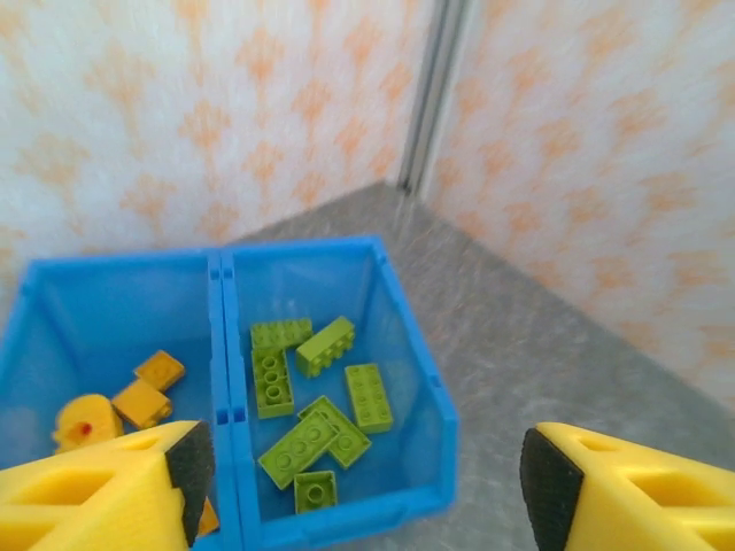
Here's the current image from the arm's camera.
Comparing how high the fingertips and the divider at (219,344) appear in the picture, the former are lower.
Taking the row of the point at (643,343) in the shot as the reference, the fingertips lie below it.
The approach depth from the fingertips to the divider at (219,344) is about 20.8 centimetres.
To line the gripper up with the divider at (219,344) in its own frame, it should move 10.9 centimetres to the left and 11.9 centimetres down.
